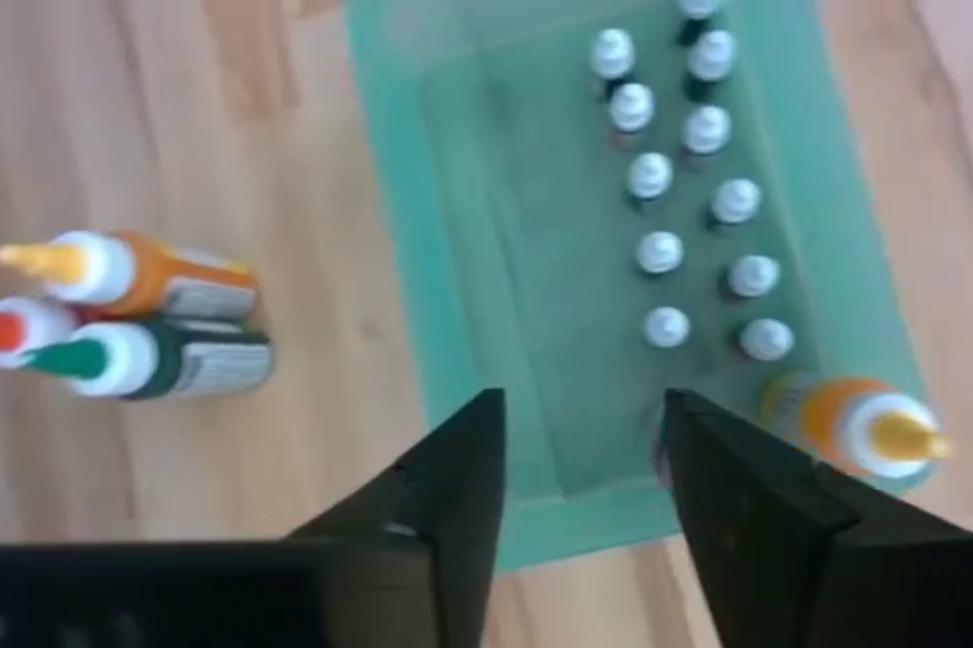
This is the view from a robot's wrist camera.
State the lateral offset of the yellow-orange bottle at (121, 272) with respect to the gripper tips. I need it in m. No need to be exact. It's 0.17 m to the left.
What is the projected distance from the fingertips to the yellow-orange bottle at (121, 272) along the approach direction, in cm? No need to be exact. Roughly 12 cm ahead of the tips.
